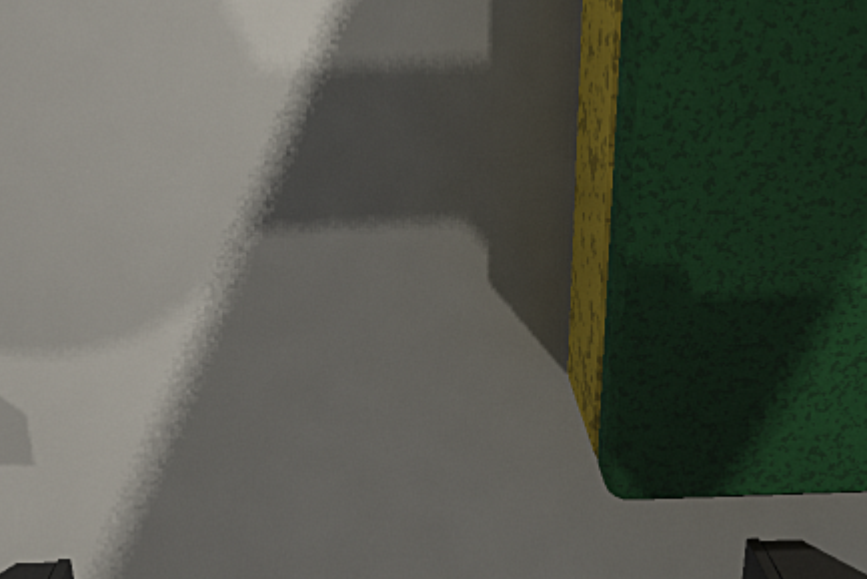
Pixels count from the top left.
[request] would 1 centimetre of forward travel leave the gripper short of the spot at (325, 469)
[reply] yes
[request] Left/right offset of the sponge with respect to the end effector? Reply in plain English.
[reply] I'd say 4.4 centimetres to the right.
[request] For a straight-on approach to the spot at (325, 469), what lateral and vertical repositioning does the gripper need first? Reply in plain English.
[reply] Roughly 1.3 centimetres to the left and 0.3 centimetres up.
